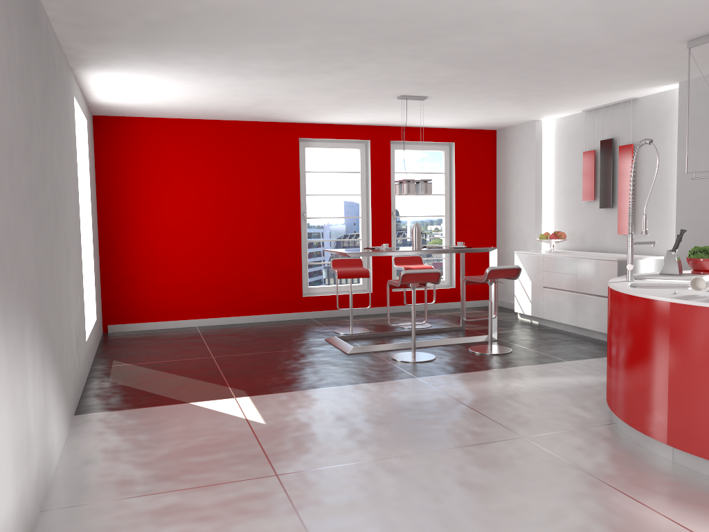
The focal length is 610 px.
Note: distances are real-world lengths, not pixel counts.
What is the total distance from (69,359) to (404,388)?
2417 mm

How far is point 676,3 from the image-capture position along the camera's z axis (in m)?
3.74

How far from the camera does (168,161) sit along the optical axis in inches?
298

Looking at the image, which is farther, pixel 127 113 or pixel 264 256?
pixel 264 256

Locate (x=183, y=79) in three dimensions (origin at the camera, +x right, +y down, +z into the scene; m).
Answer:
(-1.54, -1.68, 5.51)

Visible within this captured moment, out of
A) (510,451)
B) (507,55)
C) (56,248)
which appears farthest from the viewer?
(507,55)

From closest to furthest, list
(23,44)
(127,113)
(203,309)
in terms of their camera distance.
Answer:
(23,44) → (127,113) → (203,309)

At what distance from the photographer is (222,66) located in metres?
5.07

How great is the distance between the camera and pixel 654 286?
12.9ft

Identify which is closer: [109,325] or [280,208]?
[109,325]

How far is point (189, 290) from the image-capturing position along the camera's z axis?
7750 millimetres

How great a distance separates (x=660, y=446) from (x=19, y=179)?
349 cm

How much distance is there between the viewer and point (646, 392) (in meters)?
3.40

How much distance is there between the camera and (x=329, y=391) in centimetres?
475

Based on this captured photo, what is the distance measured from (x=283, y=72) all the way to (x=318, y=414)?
2944 mm

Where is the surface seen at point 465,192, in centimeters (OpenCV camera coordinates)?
(162, -107, 894)

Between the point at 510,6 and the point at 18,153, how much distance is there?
9.41 feet

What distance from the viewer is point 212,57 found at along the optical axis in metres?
4.79

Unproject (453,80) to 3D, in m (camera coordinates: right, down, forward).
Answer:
(0.93, -1.73, 5.75)

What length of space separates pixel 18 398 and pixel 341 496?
1483mm

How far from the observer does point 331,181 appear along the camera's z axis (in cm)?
839

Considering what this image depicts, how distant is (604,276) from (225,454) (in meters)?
4.52

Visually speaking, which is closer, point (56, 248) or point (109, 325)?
point (56, 248)
